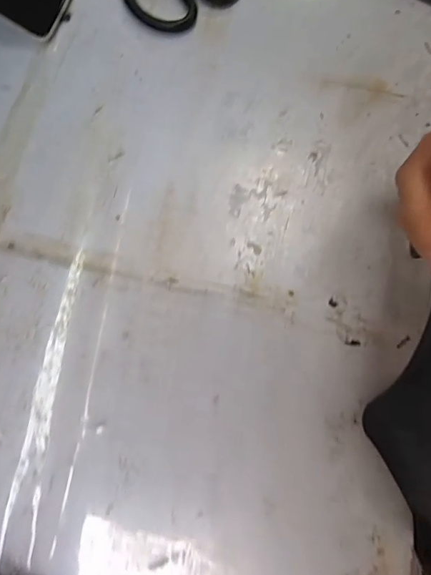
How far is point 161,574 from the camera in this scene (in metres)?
0.310

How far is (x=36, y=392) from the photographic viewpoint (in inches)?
12.44

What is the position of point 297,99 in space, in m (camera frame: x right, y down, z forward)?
(0.065, -0.149, 0.341)

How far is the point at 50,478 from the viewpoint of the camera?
31.1 centimetres

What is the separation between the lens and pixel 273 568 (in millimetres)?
316

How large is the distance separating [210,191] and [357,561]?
0.248 metres

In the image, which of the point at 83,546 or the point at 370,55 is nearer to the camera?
the point at 83,546

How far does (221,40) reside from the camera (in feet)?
1.127

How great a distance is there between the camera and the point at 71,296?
12.69 inches

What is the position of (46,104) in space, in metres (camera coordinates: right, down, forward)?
(-0.134, -0.144, 0.330)

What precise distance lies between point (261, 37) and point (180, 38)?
6.7 centimetres

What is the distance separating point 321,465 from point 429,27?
0.343 meters

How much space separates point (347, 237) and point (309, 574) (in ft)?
0.686

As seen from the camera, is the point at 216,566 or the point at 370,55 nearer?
the point at 216,566

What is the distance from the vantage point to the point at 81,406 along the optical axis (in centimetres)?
31.7

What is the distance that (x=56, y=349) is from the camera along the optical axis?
319 mm

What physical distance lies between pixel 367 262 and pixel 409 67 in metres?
0.164

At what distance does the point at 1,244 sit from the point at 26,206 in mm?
33

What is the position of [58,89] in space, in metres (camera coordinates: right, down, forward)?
(-0.125, -0.157, 0.331)

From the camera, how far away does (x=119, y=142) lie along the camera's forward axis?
13.01 inches

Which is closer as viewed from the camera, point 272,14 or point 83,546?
point 83,546
